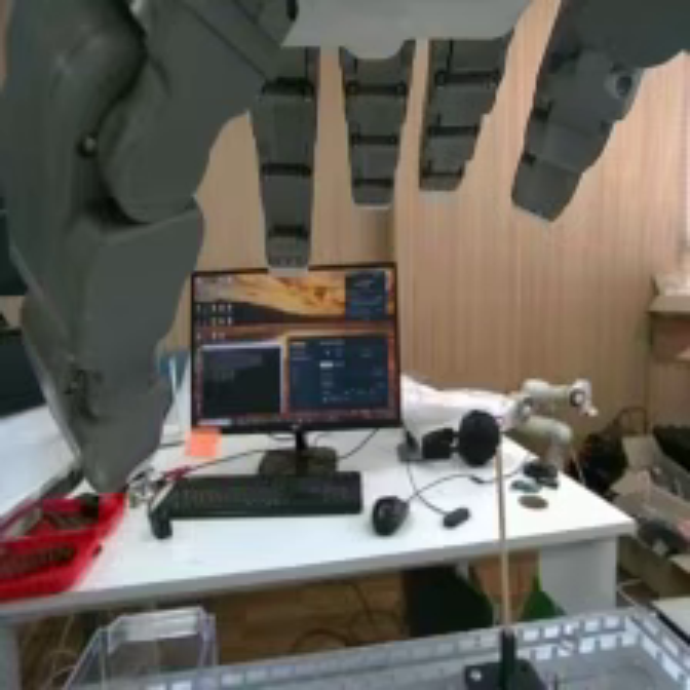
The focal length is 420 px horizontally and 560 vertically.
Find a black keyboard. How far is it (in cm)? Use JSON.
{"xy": [247, 494], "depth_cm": 91.6}
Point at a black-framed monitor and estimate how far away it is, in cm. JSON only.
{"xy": [318, 349], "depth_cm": 106.1}
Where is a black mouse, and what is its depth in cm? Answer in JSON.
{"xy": [389, 512], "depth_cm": 79.2}
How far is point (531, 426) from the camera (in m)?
2.461
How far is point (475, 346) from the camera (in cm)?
260.7
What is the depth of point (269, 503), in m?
0.872
